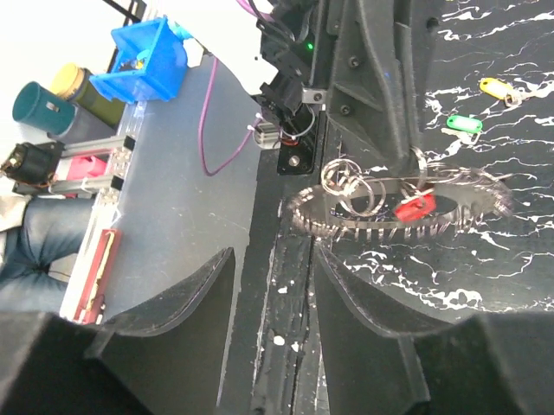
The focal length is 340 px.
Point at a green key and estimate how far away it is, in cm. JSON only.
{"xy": [472, 125], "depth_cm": 49.3}
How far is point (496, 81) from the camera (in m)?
0.50
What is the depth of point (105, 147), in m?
0.87
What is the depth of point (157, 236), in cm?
70.9
